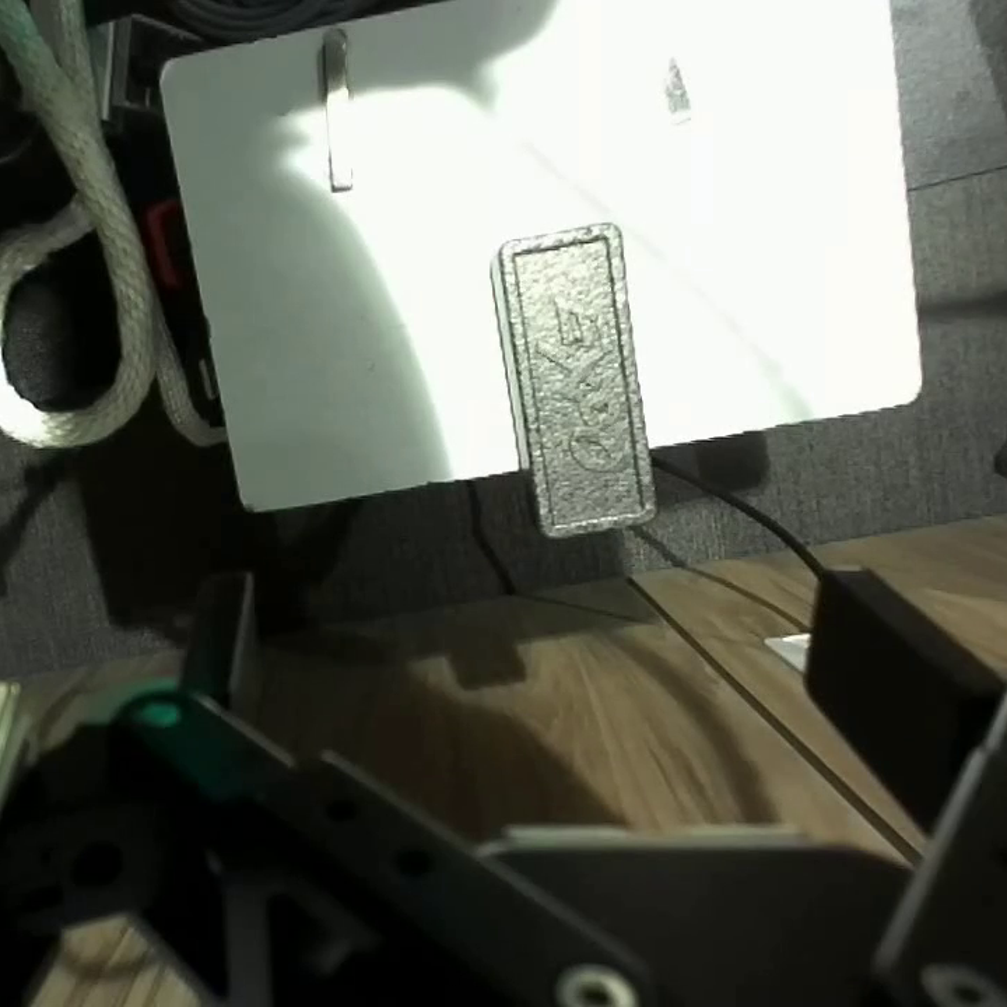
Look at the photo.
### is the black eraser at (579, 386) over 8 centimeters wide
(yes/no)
no

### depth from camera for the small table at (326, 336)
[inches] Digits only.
17.7

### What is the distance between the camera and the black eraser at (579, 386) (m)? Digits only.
0.441

